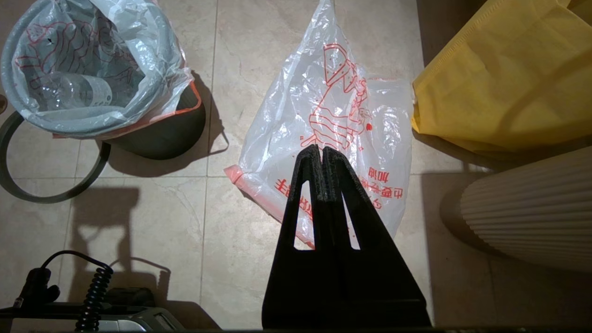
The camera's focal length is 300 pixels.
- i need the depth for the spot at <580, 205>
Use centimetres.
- Its depth is about 33.2 centimetres.
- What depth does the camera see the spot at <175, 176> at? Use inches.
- It's about 26.9 inches away.
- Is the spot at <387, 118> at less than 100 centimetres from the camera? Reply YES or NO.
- YES
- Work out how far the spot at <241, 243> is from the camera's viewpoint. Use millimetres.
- I'd say 645 millimetres.
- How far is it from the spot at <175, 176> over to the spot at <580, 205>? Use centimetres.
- roughly 69.3 centimetres
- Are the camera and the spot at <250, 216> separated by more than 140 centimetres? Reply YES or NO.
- NO
